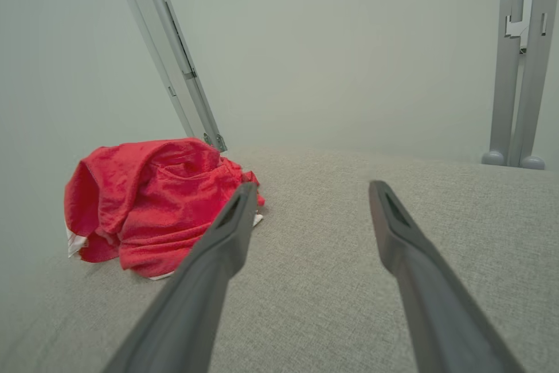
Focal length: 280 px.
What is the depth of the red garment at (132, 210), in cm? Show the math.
Actual span ≈ 19.8 cm
Endpoints: (83, 260), (201, 140)
Span in the image = √((201 - 83)² + (260 - 140)²) = 168 px
Distance = focal length × actual span / span in the image = 280 × 19.8 / 168 = 33.0 cm
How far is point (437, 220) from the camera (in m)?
0.265
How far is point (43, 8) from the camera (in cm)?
71.7
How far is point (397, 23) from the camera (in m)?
0.591
